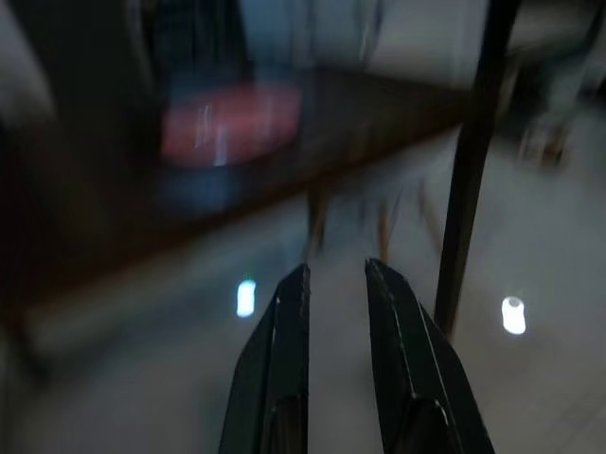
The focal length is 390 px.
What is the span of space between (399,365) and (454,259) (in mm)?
765

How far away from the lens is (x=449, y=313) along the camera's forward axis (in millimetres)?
846

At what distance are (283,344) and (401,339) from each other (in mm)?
23

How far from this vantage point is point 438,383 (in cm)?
6.8

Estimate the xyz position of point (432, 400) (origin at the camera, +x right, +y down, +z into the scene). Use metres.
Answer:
(0.021, 0.030, 0.066)

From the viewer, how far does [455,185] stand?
0.731 m

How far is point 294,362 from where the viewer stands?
8.4cm

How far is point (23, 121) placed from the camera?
857mm

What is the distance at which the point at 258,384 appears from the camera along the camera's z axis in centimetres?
7.0

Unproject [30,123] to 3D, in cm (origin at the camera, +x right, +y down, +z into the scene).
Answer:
(-61.8, -22.5, 85.5)

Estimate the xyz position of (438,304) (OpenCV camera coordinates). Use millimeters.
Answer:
(288, 176, 854)

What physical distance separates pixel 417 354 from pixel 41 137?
977 millimetres

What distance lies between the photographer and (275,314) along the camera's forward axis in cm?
8.6

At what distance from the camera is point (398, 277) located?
136 mm

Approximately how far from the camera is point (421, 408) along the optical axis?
2.61 inches
